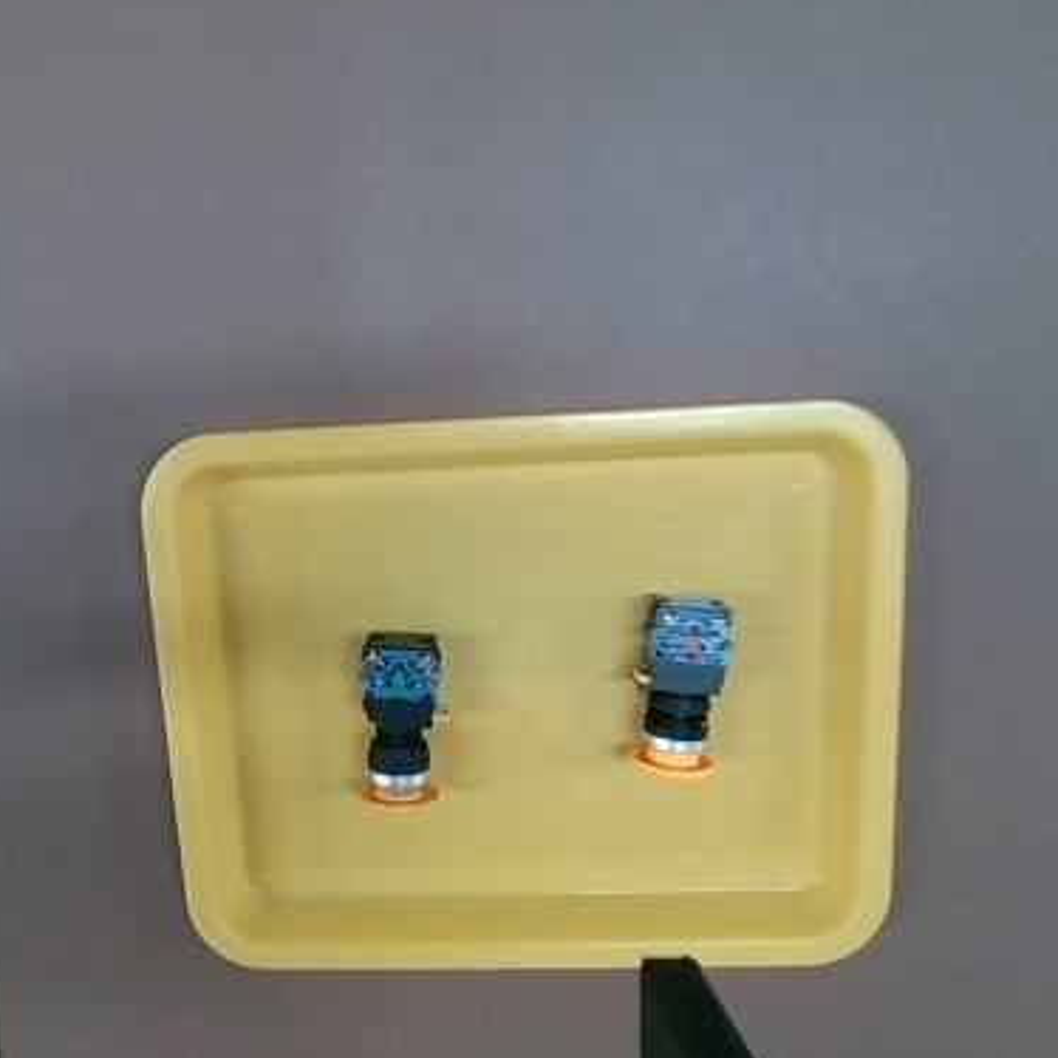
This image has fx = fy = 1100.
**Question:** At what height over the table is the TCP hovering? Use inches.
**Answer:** 14.0

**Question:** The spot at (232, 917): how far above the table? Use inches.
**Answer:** 0.8

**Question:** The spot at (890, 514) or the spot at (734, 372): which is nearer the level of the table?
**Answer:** spot at (734, 372)

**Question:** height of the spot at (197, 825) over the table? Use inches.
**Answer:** 0.9

